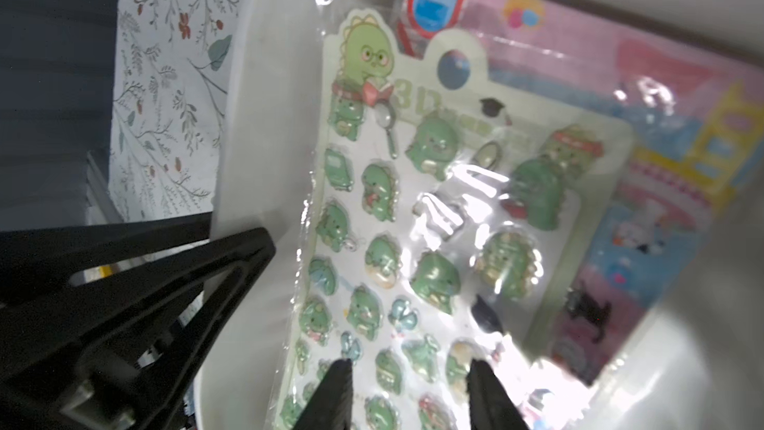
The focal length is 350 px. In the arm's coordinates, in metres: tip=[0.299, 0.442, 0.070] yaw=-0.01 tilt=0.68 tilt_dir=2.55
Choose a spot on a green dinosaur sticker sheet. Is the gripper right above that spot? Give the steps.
Green dinosaur sticker sheet: pixel (465, 174)
Spot straight below the gripper: (459, 336)
Gap right in the image ≈ 0.002 m
Gap up in the image ≈ 0.051 m
Image right, in the arm's axes = (cos(yaw), sin(yaw)) = (cos(-0.01), sin(-0.01)) = (1.000, -0.010)
Image up, in the arm's axes = (-sin(yaw), cos(yaw)) = (0.010, 1.000)
Move = gap right × image right + gap up × image up = 0.002 × (1.000, -0.010) + 0.051 × (0.010, 1.000) = (0.003, 0.051) m
Goal = tip + move = (0.299, 0.442) + (0.003, 0.051) = (0.302, 0.493) m
Distance to move = √(0.003² + 0.051²) = 0.051 m
Lined up (within 0.02 m)? 0.051 ≥ 0.02, so no
